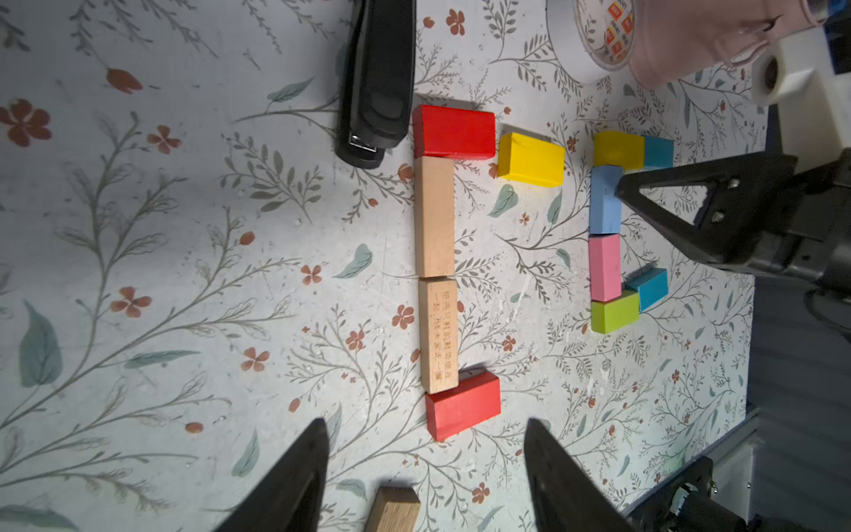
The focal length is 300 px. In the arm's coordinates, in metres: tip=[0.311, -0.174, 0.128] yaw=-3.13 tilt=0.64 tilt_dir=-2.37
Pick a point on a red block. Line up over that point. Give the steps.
Red block: pixel (456, 134)
Spot straight below the gripper: (344, 342)
Gap right in the image ≈ 0.073 m
Gap up in the image ≈ 0.128 m
Image right, in the arm's axes = (cos(yaw), sin(yaw)) = (cos(-3.13), sin(-3.13)) = (-1.000, -0.012)
Image up, in the arm's axes = (-sin(yaw), cos(yaw)) = (0.012, -1.000)
Move = gap right × image right + gap up × image up = 0.073 × (-1.000, -0.012) + 0.128 × (0.012, -1.000) = (-0.071, -0.129) m
New position = tip + move = (0.311, -0.174) + (-0.071, -0.129) = (0.240, -0.303) m
Distance to move = √((-0.071)² + (-0.129)²) = 0.147 m
Lined up before moving (within 0.02 m)? 0.147 ≥ 0.02, so no
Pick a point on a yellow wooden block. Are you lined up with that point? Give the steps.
Yellow wooden block: pixel (613, 314)
Spot straight below the gripper: (344, 342)
Gap right in the image ≈ 0.265 m
Gap up in the image ≈ -0.007 m, ignoring height (the point only appears above the landing spot because of the viewpoint)
Image right, in the arm's axes = (cos(yaw), sin(yaw)) = (cos(-3.13), sin(-3.13)) = (-1.000, -0.012)
Image up, in the arm's axes = (-sin(yaw), cos(yaw)) = (0.012, -1.000)
Move = gap right × image right + gap up × image up = 0.265 × (-1.000, -0.012) + (-0.007) × (0.012, -1.000) = (-0.265, 0.004) m
New position = tip + move = (0.311, -0.174) + (-0.265, 0.004) = (0.046, -0.170) m
Distance to move = √((-0.265)² + 0.004²) = 0.265 m
Lined up (within 0.02 m)? 0.265 ≥ 0.02, so no
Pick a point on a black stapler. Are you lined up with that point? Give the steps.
Black stapler: pixel (376, 91)
Spot straight below the gripper: (344, 342)
Gap right in the image ≈ 0.006 m
Gap up in the image ≈ 0.128 m
Image right, in the arm's axes = (cos(yaw), sin(yaw)) = (cos(-3.13), sin(-3.13)) = (-1.000, -0.012)
Image up, in the arm's axes = (-sin(yaw), cos(yaw)) = (0.012, -1.000)
Move = gap right × image right + gap up × image up = 0.006 × (-1.000, -0.012) + 0.128 × (0.012, -1.000) = (-0.004, -0.128) m
New position = tip + move = (0.311, -0.174) + (-0.004, -0.128) = (0.307, -0.302) m
Distance to move = √((-0.004)² + (-0.128)²) = 0.128 m
Lined up (within 0.02 m)? 0.128 ≥ 0.02, so no
